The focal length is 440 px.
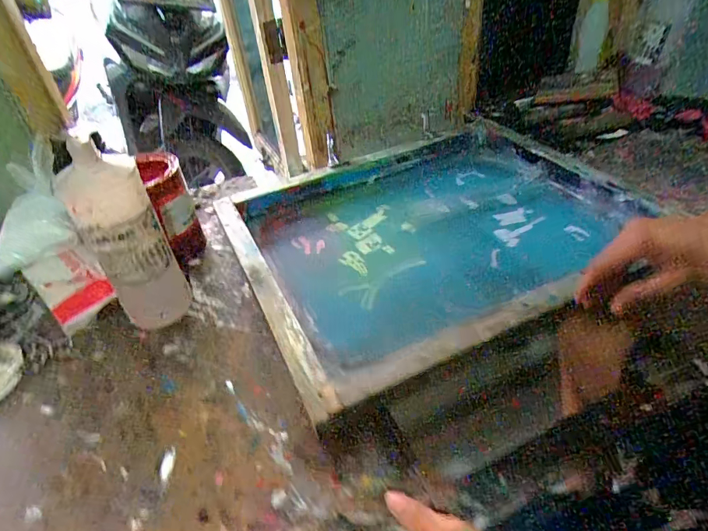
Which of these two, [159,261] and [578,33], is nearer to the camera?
[159,261]

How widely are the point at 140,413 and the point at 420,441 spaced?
0.295 meters

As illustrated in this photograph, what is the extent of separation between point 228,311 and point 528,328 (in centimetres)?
36.5

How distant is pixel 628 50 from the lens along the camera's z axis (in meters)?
0.838

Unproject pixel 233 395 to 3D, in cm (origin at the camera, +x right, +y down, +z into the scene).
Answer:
(-13.1, 14.2, 48.0)

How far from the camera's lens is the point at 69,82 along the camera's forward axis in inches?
81.44

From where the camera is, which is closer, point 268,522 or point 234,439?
point 268,522

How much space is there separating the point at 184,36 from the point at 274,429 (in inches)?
52.80

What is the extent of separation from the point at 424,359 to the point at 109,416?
0.338 m

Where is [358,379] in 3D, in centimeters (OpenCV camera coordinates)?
(0.5, 11.3, 43.7)

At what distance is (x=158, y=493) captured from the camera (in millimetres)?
405

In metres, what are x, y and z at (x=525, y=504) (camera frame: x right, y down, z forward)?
(0.156, 0.218, 0.402)

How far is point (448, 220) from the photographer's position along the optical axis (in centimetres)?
69.2

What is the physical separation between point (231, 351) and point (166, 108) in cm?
129.2

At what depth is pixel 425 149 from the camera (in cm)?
81.1

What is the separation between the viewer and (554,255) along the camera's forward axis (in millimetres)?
610

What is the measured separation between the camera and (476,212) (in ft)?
2.291

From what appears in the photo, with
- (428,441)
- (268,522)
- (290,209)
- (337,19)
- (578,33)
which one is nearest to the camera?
(268,522)

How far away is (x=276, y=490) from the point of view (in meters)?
0.401

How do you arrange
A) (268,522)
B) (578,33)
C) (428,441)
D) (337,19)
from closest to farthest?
(268,522) < (428,441) < (337,19) < (578,33)

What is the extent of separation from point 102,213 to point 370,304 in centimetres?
31.9

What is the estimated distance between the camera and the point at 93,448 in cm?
44.2

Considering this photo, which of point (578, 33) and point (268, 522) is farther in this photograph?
point (578, 33)
